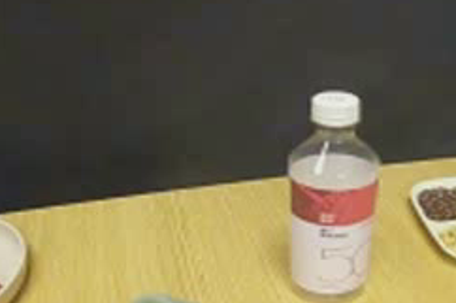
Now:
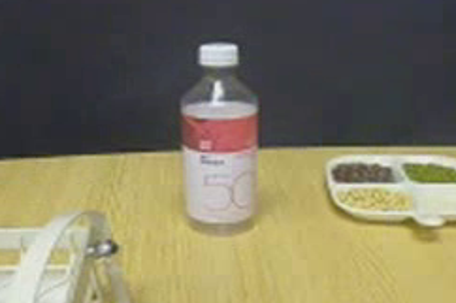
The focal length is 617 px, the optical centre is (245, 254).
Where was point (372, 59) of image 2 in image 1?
[427, 60]
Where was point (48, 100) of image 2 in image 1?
[65, 133]
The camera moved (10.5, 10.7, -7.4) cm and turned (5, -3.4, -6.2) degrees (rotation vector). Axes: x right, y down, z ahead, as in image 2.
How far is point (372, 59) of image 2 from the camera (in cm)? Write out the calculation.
Match in image 1: (427, 60)
Lens distortion: too large to triangulate
Depth by eye ≈ 70.5 cm
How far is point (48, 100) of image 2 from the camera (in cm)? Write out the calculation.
Match in image 1: (65, 133)
Lens distortion: too large to triangulate
Depth by eye ≈ 70.6 cm
